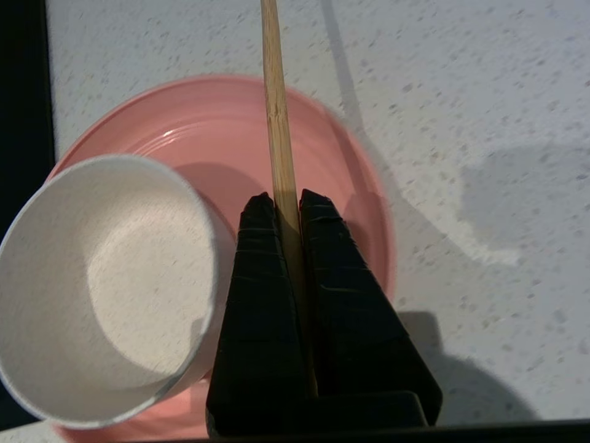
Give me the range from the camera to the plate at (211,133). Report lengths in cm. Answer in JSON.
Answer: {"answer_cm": 23.0}
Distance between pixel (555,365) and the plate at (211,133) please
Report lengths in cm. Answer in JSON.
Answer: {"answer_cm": 19.7}
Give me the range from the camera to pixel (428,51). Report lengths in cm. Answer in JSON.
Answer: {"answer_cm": 21.9}
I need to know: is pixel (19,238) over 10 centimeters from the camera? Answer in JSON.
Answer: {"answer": true}
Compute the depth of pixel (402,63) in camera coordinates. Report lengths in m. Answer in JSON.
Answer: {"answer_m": 0.220}
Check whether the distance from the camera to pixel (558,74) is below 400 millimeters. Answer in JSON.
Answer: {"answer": true}
